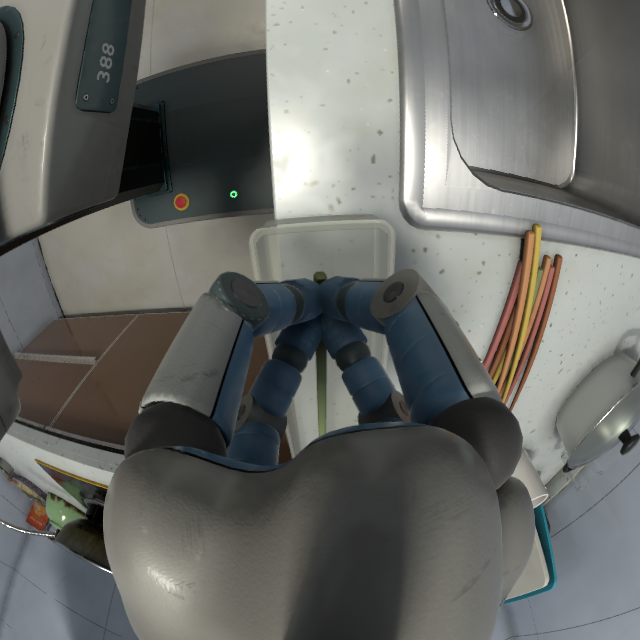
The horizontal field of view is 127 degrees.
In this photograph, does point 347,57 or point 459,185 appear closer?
point 347,57

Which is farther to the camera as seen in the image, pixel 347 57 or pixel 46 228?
pixel 46 228

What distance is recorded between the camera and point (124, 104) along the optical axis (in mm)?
120

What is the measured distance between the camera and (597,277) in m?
0.216

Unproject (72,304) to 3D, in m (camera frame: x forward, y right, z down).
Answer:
(1.104, -1.273, -0.080)

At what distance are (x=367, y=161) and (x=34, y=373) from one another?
1.263m

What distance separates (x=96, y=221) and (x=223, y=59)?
2.783 ft

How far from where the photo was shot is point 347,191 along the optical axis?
0.187 m

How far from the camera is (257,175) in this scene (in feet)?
2.160

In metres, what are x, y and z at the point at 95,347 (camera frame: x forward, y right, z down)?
(0.847, -0.835, 0.102)

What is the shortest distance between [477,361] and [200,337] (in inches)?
2.63

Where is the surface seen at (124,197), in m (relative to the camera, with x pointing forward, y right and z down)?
(0.485, -0.422, -0.264)

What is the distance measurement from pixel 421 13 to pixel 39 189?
0.856 ft

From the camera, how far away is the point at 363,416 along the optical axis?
0.132m

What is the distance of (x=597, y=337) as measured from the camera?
26.0 centimetres

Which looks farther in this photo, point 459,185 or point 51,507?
point 51,507

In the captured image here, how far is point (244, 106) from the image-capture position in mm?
561

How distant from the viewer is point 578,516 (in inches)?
14.63

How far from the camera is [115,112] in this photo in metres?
0.116

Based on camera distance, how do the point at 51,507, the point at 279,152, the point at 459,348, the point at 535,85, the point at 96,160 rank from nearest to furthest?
1. the point at 459,348
2. the point at 96,160
3. the point at 279,152
4. the point at 535,85
5. the point at 51,507

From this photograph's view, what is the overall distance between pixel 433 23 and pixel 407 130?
0.094m

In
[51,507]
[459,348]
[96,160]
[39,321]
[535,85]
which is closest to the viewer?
[459,348]

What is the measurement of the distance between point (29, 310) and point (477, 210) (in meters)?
1.664
